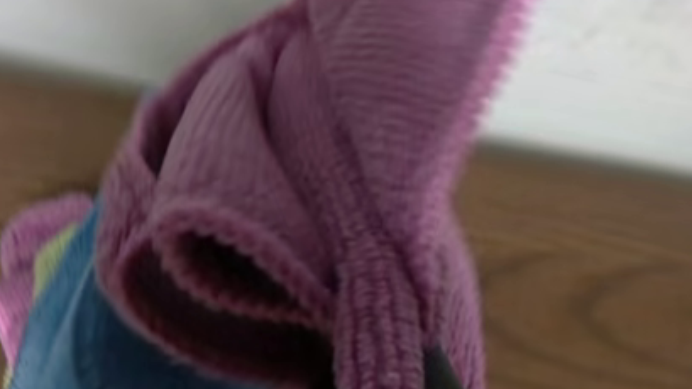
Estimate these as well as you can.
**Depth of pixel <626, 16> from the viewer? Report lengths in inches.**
11.7

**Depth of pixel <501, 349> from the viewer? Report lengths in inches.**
12.6

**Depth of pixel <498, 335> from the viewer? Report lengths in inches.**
12.7

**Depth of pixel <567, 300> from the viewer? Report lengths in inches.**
13.6

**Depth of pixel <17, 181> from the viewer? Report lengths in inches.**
11.0

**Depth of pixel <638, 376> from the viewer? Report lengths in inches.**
13.3

